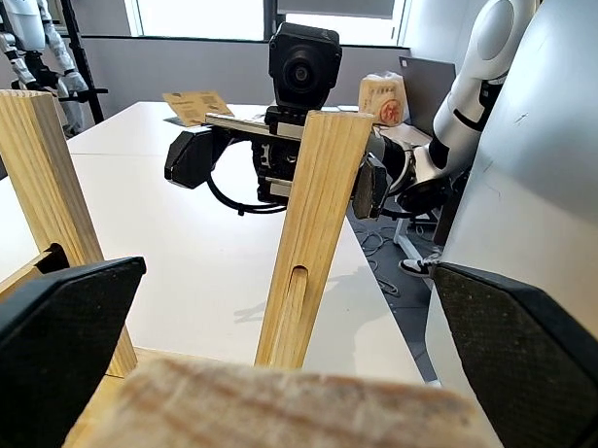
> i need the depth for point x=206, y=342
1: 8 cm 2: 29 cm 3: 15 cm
2: 29 cm
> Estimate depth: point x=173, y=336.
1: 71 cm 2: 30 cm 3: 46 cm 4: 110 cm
2: 30 cm
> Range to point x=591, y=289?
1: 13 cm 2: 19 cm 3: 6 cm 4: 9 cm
1: 13 cm
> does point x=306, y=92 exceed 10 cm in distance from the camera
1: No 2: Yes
2: Yes
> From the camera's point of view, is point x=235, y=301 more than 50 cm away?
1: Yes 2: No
2: No
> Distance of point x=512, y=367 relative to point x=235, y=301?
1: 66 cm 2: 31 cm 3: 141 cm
2: 31 cm
